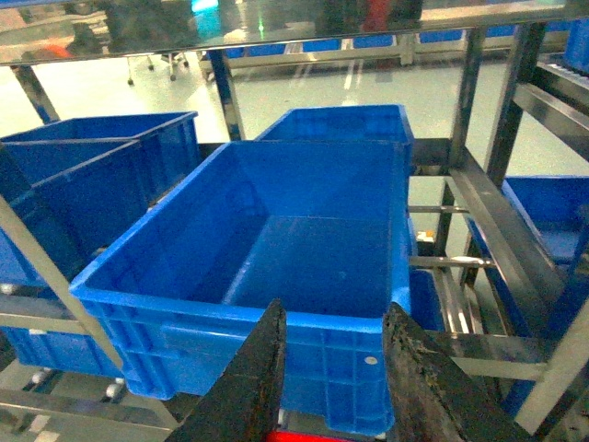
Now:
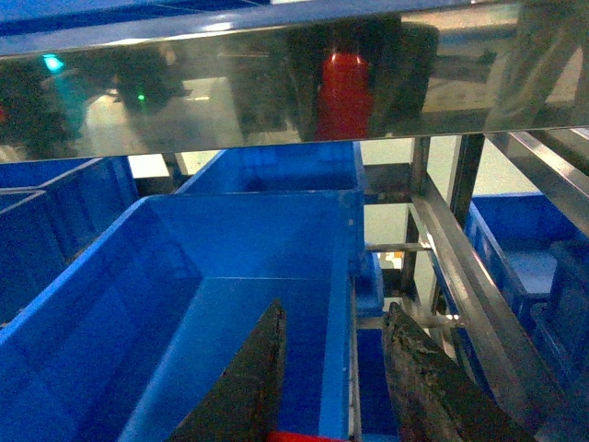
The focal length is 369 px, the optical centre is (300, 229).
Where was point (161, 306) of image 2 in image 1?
[235, 235]
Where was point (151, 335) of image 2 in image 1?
[229, 254]
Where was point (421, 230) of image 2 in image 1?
[457, 197]
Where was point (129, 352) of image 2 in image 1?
[213, 263]
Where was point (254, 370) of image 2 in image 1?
on the gripper
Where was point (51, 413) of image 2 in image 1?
[170, 287]
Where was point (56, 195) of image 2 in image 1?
[144, 146]
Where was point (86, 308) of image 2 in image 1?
[192, 217]
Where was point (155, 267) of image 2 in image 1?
[233, 202]
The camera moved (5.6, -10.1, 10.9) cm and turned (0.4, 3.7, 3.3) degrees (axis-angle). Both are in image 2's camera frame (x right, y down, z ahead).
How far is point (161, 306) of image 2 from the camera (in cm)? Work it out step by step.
Same point in image 1: (235, 235)
Lens distortion: small
Corrected for the turn = (235, 235) rotated by (-0.4, -3.7, -3.3) degrees = (211, 242)
Disparity in y = 242 - 306 = -64 px
Pixels from centre = 242 - 229 = 13 px
Depth = (focal length * move down - pixels from centre * move ahead) / disparity = (369 * (-10.1) - 13 * 10.9) / (-64) = (-3726.9 - 141.7) / (-64) = -3868.6 / (-64) = 60.4 cm
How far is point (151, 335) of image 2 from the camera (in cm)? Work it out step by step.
Same point in image 1: (229, 254)
Lens distortion: small
Corrected for the turn = (229, 254) rotated by (-0.4, -3.7, -3.3) degrees = (206, 262)
Disparity in y = 262 - 335 = -73 px
Pixels from centre = 262 - 229 = 33 px
Depth = (focal length * move down - pixels from centre * move ahead) / disparity = (369 * (-10.1) - 33 * 10.9) / (-73) = (-3726.9 - 359.7) / (-73) = -4086.6 / (-73) = 56.0 cm
